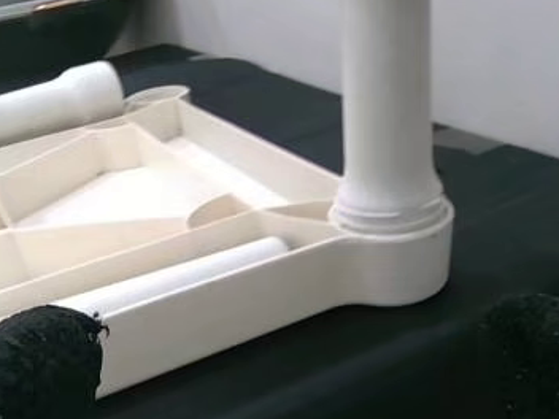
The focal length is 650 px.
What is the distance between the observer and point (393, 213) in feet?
0.949

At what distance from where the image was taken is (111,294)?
280mm

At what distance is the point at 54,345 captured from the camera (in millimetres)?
85

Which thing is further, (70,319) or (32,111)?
(32,111)

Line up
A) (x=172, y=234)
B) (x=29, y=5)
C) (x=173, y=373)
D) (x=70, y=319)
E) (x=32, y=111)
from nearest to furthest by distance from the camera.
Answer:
(x=70, y=319), (x=173, y=373), (x=172, y=234), (x=32, y=111), (x=29, y=5)

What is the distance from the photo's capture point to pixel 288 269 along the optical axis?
27.6cm

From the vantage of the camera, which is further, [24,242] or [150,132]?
[150,132]

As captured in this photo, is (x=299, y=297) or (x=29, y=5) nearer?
(x=299, y=297)

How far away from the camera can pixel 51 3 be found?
2.841 feet

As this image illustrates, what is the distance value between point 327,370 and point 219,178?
222mm

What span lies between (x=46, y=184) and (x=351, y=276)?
0.261m

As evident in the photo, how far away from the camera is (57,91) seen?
1.697 feet

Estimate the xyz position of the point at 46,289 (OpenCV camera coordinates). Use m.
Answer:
(-0.104, 0.036, 0.281)

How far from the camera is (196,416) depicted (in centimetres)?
23.9

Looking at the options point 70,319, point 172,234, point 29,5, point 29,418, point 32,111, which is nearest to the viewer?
point 29,418

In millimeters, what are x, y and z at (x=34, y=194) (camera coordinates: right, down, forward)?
(-170, -10, 442)

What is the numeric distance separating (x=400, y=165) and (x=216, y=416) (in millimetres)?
131

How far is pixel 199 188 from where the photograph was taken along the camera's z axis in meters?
0.433

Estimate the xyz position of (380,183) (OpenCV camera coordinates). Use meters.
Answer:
(0.044, -0.011, 0.288)

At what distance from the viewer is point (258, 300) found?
0.272 meters

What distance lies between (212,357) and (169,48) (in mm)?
772

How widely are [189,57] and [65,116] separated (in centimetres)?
40.8

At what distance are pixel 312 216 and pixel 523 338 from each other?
9.36 inches
